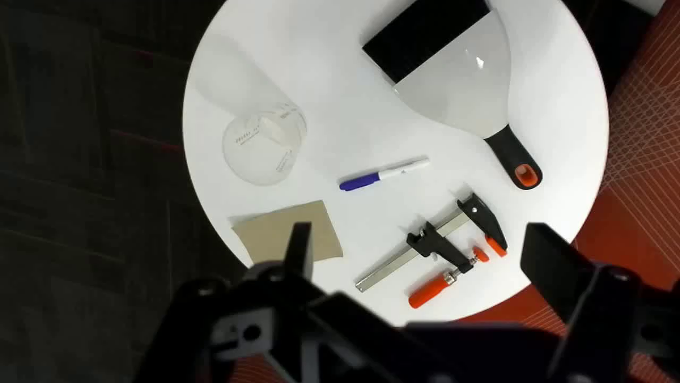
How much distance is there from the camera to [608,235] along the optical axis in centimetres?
65.2

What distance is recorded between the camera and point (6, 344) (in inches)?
80.35

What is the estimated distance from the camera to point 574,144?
51.1 centimetres

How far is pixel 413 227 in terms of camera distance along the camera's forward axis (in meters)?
0.609

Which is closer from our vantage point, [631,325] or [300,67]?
[631,325]

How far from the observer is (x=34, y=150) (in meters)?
1.461

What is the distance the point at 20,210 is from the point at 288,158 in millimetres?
1623

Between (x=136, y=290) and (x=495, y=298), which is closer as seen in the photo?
(x=495, y=298)

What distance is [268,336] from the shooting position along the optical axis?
0.380ft

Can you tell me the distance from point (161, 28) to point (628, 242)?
1.292 meters

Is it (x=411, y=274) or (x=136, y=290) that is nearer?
(x=411, y=274)

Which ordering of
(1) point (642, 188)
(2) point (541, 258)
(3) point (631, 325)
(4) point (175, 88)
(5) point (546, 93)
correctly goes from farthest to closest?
(4) point (175, 88) > (1) point (642, 188) > (5) point (546, 93) > (2) point (541, 258) > (3) point (631, 325)

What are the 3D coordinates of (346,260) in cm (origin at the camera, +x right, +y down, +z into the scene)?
(0.5, 11.4, 65.8)

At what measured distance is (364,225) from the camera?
62.2cm

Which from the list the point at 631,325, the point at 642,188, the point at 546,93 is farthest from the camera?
the point at 642,188

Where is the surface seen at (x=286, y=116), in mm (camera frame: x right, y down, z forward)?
(-81, -111, 559)

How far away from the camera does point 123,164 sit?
1.419 meters

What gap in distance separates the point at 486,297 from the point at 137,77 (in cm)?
122.2

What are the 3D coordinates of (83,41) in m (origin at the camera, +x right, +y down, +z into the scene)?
(-0.826, -0.482, 1.241)

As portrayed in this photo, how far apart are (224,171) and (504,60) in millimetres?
429

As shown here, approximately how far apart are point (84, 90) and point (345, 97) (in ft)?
3.903

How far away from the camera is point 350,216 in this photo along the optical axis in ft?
2.031

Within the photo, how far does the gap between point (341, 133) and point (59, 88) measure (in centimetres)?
126.0
